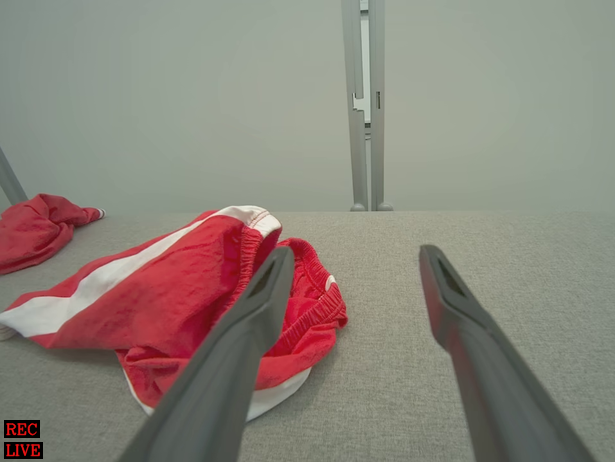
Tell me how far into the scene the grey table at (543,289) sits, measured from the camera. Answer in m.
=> It's about 0.27m away.
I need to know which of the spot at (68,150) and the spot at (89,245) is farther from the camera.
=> The spot at (68,150) lies farther out.
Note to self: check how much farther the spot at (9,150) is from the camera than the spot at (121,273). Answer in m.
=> 0.67m farther.
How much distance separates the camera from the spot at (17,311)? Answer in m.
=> The depth is 0.29m.
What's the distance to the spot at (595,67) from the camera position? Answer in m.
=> I'd say 0.55m.
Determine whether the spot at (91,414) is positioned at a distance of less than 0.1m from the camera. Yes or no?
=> no
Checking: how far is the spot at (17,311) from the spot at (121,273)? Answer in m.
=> Approximately 0.12m.
